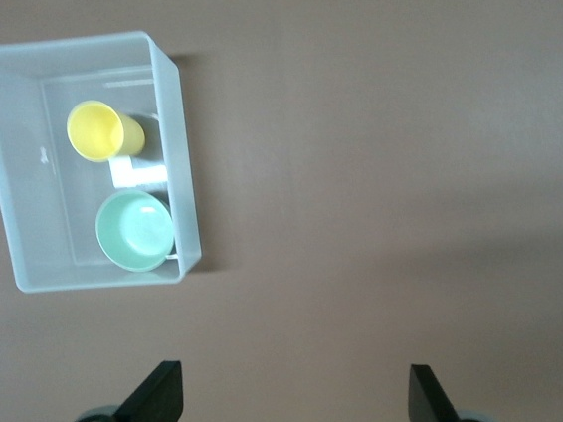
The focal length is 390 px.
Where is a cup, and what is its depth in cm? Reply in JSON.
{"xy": [100, 132], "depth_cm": 55.4}
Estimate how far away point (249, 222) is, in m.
0.606
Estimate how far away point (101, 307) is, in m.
0.640
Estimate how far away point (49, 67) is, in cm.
54.3
